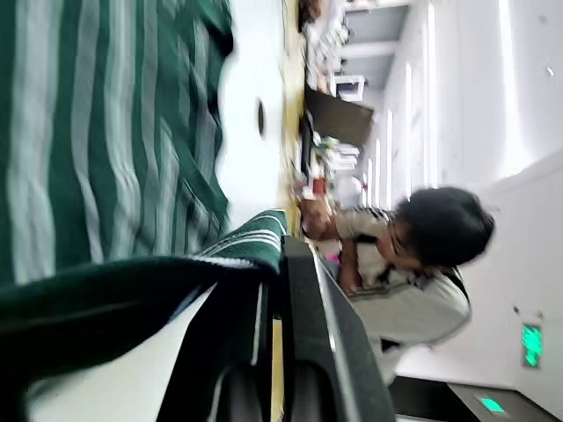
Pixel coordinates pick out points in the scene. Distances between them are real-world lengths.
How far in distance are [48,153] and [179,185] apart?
0.270 ft

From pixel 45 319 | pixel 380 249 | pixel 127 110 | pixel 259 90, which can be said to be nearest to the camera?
pixel 45 319

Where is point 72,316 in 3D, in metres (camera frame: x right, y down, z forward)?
(-0.057, 0.025, 0.074)

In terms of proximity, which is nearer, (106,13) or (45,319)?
(45,319)

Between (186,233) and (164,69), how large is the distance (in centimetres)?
10.6

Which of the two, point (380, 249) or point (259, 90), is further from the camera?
point (380, 249)

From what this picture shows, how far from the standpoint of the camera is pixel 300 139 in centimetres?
75.8

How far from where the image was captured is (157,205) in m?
0.162

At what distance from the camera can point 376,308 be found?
0.771 meters

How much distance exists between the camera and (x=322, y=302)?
6.5 cm

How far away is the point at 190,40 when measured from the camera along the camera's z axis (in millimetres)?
189

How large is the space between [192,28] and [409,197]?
656 millimetres

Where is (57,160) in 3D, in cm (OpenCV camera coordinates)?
(-8.9, -2.7, 10.7)

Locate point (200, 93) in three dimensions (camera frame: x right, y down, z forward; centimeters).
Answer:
(-6.0, -10.2, 20.4)

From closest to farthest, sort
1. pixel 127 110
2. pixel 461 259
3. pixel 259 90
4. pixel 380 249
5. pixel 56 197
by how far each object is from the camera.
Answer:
pixel 56 197 → pixel 127 110 → pixel 259 90 → pixel 461 259 → pixel 380 249

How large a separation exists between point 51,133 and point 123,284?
73 mm

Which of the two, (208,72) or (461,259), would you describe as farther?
(461,259)

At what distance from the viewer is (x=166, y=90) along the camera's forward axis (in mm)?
167

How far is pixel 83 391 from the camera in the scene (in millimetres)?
109

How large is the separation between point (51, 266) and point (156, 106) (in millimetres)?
103

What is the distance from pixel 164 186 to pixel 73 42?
0.260ft

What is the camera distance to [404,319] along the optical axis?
0.726m

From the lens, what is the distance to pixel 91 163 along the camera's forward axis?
0.120 m
